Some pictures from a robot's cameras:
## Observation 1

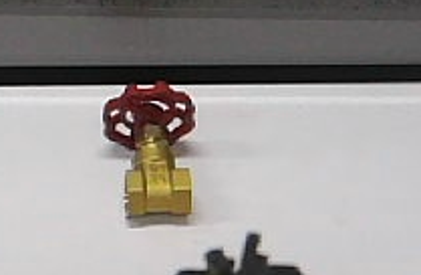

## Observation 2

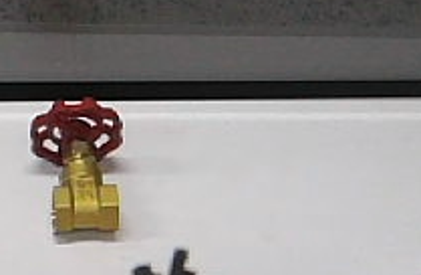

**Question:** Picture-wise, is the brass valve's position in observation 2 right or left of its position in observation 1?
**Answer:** Left

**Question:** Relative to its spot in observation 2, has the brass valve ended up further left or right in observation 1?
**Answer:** Right

